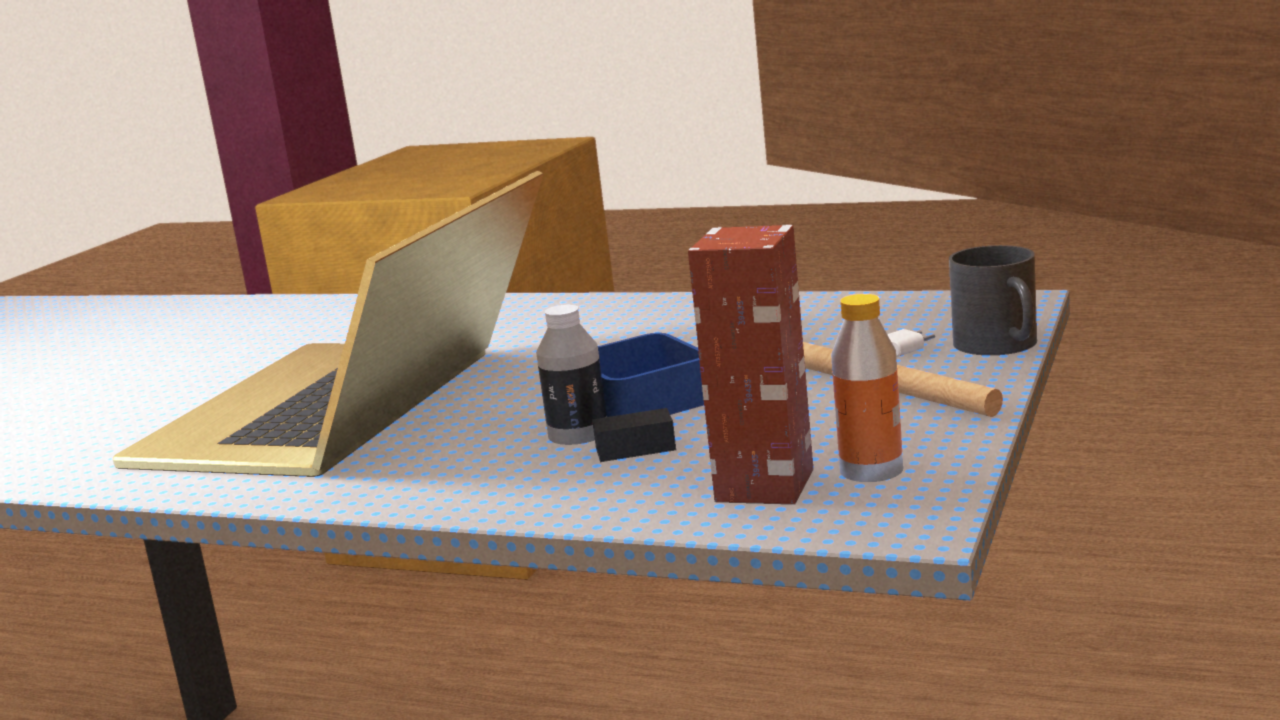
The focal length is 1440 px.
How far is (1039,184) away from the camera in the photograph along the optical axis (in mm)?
5354

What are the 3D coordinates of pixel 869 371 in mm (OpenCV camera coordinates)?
(177, 9, 1112)

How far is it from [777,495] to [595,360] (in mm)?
246

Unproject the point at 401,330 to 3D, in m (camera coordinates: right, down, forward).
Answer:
(-0.218, -0.027, 1.317)

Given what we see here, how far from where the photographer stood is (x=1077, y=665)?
93.56 inches

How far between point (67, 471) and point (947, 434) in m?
0.824

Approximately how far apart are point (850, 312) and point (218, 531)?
56.9cm

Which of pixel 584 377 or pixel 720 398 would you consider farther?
pixel 584 377

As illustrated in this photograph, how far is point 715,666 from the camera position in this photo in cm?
250.5

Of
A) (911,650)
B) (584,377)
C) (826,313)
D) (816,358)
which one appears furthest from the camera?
(911,650)

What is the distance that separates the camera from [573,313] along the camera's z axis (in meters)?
1.274

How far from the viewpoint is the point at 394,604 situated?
9.426 feet

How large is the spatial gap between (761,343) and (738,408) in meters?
0.057

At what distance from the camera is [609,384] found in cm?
131.5

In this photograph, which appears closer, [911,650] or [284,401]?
[284,401]

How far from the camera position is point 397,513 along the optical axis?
3.904 ft

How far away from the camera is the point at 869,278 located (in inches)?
186.50
